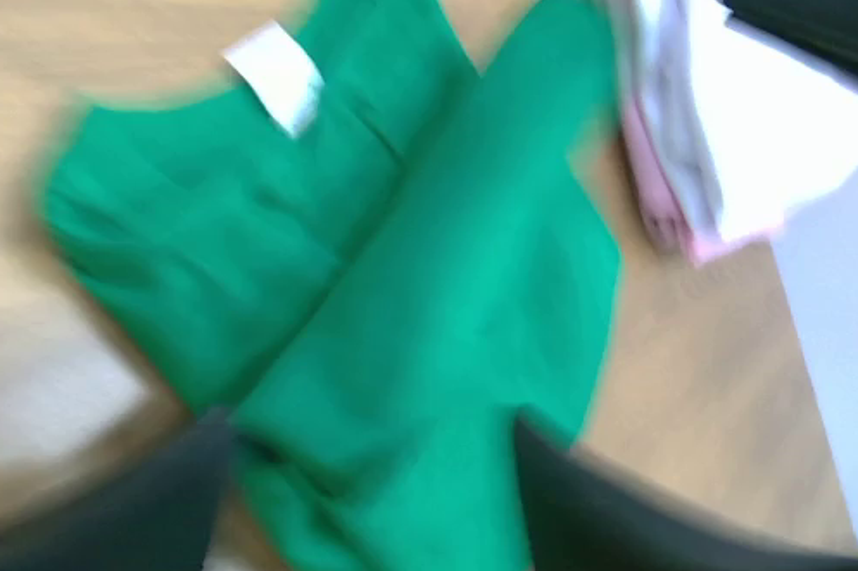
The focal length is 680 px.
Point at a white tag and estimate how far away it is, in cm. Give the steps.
Position in the image: (273, 64)
Opposite edges: (249, 35), (313, 114)
Apparent span = √((313 − 249)² + (114 − 35)²) = 102 px
Actual span ≈ 3.9 cm
Distance = focal length × actual span / apparent span = 680 × 3.9 / 102 = 26.0 cm
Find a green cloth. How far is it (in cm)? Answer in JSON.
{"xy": [380, 282], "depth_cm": 23.2}
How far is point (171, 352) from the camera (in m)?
0.209
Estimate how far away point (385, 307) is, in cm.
22.7
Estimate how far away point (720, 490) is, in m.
0.473
